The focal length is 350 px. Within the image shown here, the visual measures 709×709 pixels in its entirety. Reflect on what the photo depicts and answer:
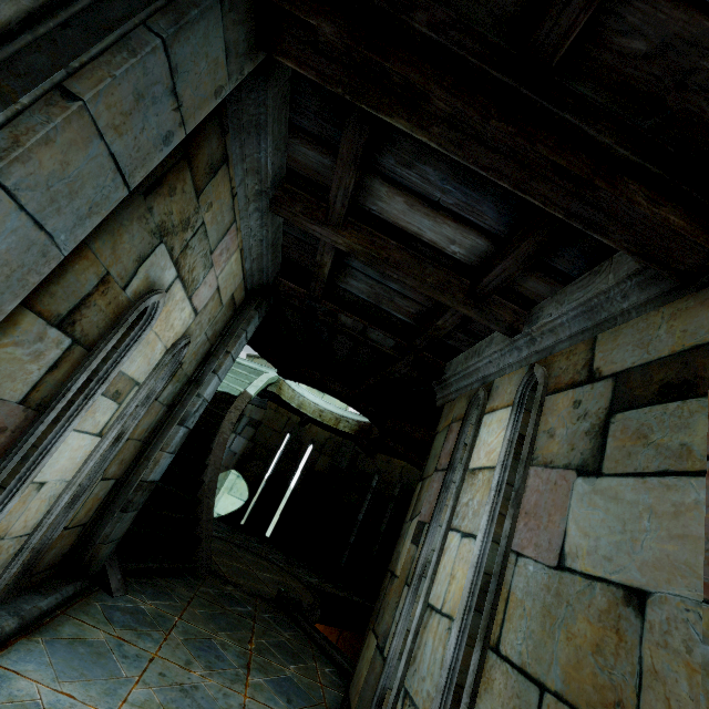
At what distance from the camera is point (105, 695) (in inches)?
103

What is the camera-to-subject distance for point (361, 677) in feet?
12.2

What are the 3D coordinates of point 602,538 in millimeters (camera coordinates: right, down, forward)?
(1376, 1025, 1970)

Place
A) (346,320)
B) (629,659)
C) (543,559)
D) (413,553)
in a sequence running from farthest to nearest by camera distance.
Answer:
(346,320), (413,553), (543,559), (629,659)

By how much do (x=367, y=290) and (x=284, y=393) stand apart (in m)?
6.27

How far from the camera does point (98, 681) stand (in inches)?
106

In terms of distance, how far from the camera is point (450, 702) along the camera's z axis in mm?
2416

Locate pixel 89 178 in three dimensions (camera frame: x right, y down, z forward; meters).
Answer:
(-1.11, -0.73, 1.48)

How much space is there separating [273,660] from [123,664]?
193 cm

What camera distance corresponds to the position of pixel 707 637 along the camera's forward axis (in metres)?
1.38

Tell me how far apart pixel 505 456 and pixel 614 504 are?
1145mm

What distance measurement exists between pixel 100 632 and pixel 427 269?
4629 mm

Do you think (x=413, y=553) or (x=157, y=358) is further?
(x=413, y=553)

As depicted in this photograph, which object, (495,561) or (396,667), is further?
(396,667)

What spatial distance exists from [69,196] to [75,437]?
201 centimetres

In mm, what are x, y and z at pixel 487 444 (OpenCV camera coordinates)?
(1342, 908, 3564)

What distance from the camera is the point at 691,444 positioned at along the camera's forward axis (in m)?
1.77

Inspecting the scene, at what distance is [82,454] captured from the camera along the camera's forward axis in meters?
2.89

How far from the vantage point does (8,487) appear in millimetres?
2252

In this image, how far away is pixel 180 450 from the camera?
7.03m

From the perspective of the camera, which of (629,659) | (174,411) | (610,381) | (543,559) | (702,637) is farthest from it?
(174,411)

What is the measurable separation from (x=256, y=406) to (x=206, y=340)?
939 cm

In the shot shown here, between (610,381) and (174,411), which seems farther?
(174,411)
